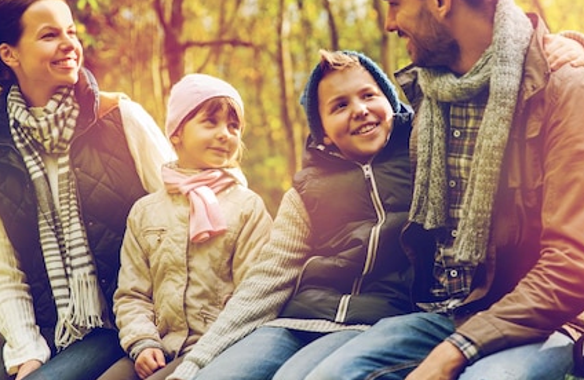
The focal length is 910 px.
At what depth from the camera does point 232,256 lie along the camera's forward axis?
321cm

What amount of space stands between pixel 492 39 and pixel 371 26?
10.1 m

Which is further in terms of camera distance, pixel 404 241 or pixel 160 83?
pixel 160 83

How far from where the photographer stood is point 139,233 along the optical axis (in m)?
3.29

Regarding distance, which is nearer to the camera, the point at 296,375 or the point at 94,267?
the point at 296,375

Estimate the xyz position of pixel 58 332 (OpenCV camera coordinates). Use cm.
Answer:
(-85, 52, 340)

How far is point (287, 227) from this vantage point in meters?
3.08

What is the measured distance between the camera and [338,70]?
3113 mm

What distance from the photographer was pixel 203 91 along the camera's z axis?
333 cm

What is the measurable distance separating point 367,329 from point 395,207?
42 centimetres

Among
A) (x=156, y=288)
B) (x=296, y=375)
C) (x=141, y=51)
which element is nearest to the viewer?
(x=296, y=375)

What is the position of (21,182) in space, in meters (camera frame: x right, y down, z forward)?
(-1.01, -0.03, 3.48)

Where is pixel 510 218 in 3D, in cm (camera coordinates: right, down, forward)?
(63, 8, 262)

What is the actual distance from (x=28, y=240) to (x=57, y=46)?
74 centimetres

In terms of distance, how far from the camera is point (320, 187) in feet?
10.0

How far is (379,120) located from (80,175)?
1161 mm

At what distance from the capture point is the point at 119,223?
3.47 metres

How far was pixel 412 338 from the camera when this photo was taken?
266cm

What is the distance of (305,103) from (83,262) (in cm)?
101

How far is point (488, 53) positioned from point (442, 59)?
0.61 feet

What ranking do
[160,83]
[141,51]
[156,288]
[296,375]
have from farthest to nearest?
[141,51], [160,83], [156,288], [296,375]

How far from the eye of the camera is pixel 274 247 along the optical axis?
3.07m

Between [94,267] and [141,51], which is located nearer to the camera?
[94,267]
